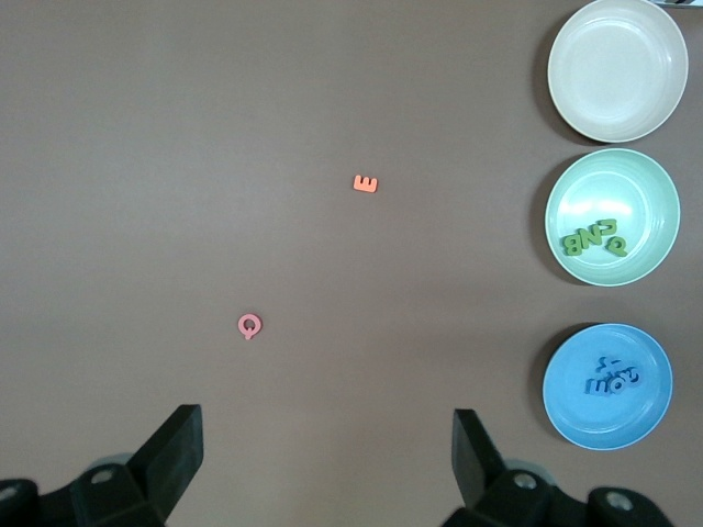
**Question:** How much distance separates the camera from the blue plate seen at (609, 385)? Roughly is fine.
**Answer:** Roughly 65 centimeters.

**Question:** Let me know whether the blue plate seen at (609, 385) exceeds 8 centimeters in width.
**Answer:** Yep.

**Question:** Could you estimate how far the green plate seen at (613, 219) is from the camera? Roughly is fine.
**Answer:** Roughly 62 centimeters.

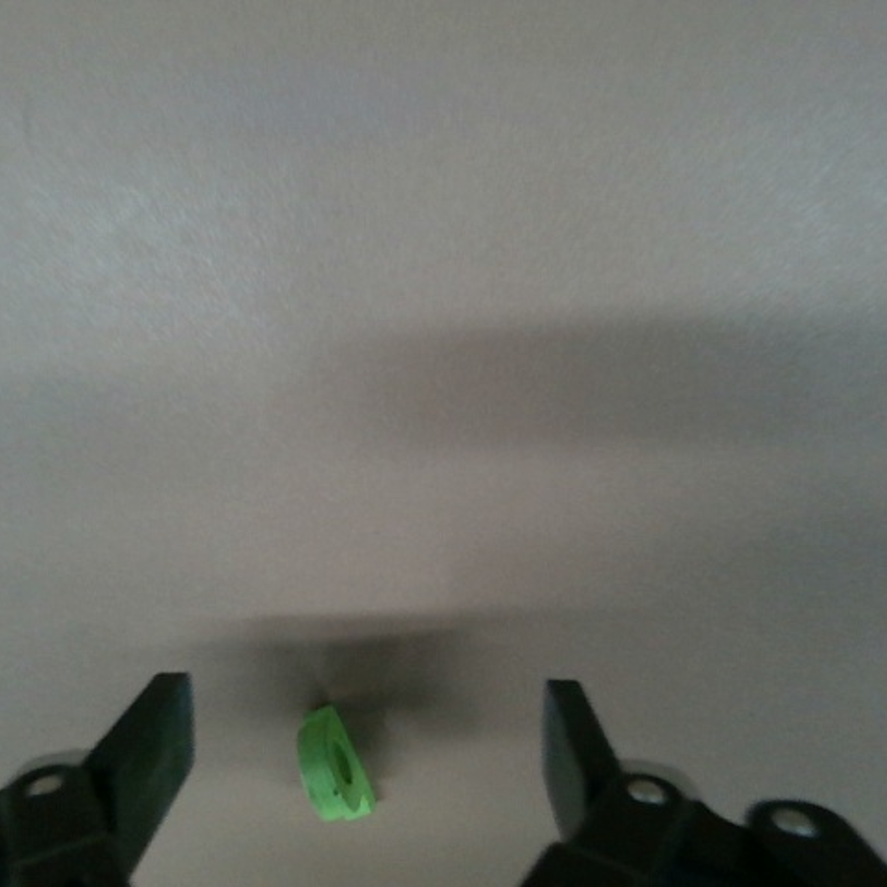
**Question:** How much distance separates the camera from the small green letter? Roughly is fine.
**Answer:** Roughly 18 centimeters.

